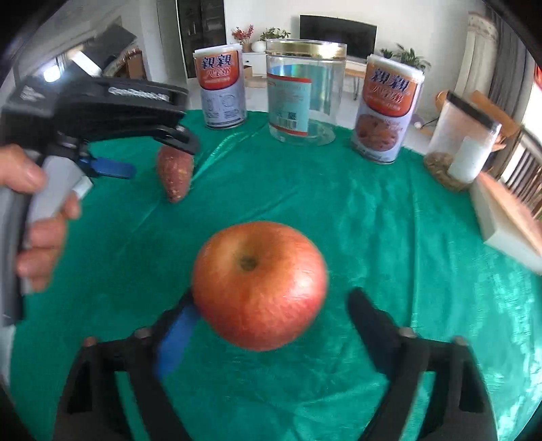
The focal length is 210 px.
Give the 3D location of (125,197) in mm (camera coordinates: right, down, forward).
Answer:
(-165, -40, 187)

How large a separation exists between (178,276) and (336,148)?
215 millimetres

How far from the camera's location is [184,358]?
0.104 metres

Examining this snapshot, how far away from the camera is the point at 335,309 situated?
123mm

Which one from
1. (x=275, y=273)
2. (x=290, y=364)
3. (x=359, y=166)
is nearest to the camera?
(x=275, y=273)

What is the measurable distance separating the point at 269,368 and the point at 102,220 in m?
0.214

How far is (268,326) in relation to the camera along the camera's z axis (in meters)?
0.076

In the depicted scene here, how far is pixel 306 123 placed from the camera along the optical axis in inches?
8.13

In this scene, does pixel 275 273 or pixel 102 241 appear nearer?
pixel 275 273

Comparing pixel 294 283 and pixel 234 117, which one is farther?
pixel 234 117

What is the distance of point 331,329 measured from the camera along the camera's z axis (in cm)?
11.6

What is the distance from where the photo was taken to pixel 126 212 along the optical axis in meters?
0.174

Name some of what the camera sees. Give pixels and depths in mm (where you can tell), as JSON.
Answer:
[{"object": "white box", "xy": [508, 217]}, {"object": "clear jar", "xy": [305, 92]}, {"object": "red apple", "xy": [259, 288], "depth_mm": 76}, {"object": "lidded container", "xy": [464, 149]}]

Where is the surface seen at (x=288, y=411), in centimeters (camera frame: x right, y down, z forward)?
(0.8, 10.1, 8.7)

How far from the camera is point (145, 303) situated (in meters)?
0.124

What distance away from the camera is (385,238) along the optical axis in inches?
6.03

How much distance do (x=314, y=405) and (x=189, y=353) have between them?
0.081m

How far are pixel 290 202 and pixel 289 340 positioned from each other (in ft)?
0.384
